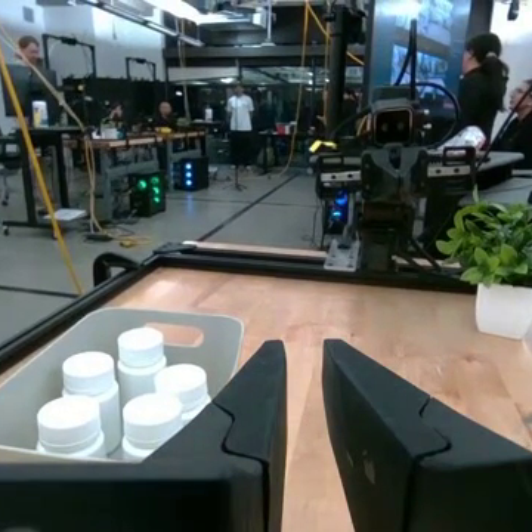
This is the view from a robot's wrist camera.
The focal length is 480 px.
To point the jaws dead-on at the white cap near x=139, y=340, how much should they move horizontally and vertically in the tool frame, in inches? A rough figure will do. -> Left 4 inches and down 5 inches.
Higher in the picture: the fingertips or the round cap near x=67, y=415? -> The fingertips.
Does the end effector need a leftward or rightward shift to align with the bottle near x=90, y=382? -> Left.
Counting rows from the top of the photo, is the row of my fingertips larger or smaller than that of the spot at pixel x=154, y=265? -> Larger.
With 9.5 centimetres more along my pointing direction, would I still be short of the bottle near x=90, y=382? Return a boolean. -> True
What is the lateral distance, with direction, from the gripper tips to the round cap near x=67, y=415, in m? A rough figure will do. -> Left 0.13 metres.
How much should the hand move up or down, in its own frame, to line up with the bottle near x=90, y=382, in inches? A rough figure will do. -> Down 5 inches.
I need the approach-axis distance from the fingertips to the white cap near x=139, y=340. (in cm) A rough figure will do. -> 25 centimetres.
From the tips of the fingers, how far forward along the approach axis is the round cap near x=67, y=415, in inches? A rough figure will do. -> 6 inches.
